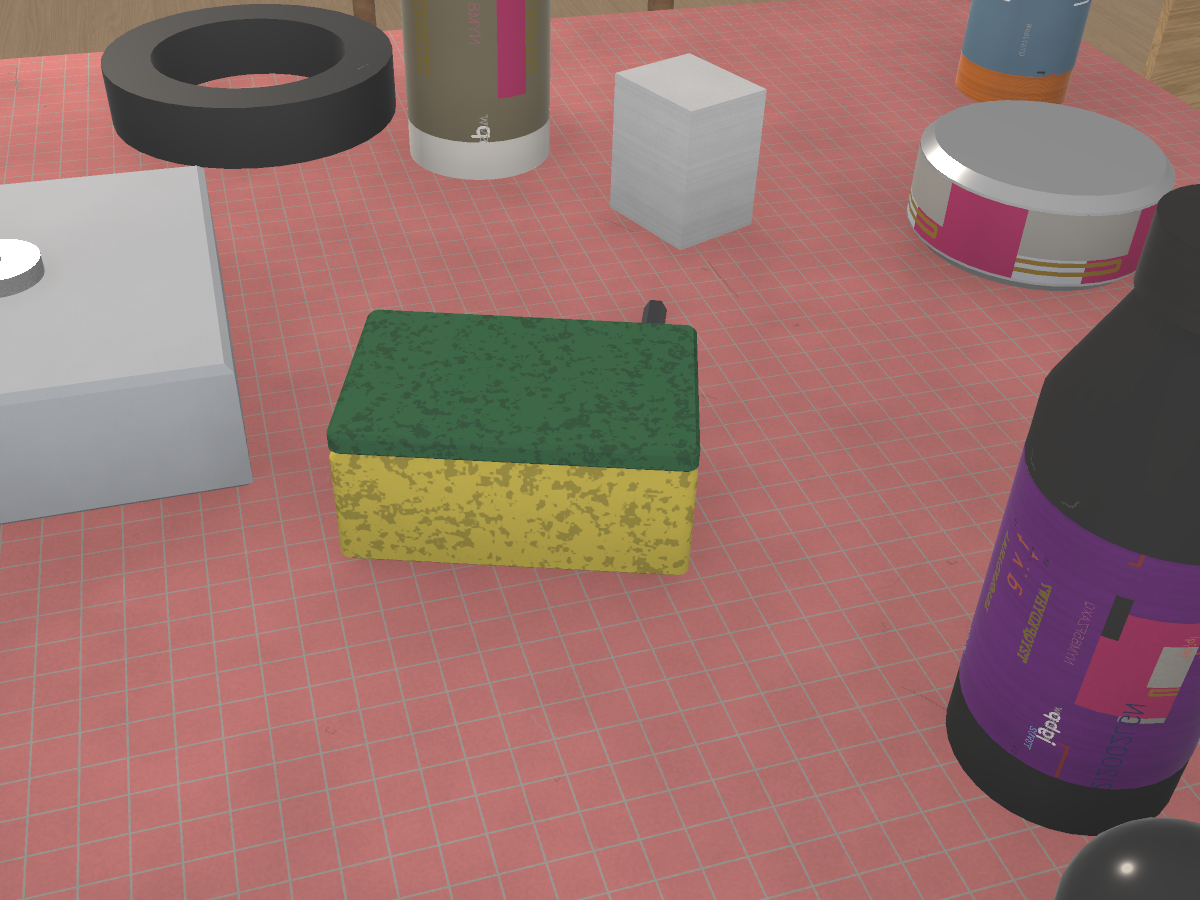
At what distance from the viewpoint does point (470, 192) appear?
47.2 cm

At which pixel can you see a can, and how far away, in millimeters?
(1037,194), 409 millimeters

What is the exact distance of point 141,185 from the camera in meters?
0.385

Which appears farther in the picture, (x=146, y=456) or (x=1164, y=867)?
(x=146, y=456)

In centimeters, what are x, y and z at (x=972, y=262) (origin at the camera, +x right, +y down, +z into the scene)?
(12.5, -6.3, 42.9)

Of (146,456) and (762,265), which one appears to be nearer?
(146,456)

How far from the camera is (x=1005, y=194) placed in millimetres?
412

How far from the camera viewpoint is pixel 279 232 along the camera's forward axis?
0.444 m

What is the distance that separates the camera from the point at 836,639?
0.976 feet

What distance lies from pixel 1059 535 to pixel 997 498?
0.394 feet

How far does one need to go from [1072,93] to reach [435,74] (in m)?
0.290

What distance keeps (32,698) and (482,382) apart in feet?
0.398

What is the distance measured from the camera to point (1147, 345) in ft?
0.676

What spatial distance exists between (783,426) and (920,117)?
237 millimetres

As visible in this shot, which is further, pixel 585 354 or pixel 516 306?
pixel 516 306

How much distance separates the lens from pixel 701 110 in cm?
41.4

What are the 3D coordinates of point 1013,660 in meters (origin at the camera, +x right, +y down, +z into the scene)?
(0.079, 0.040, 0.244)

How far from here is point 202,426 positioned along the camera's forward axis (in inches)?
12.52
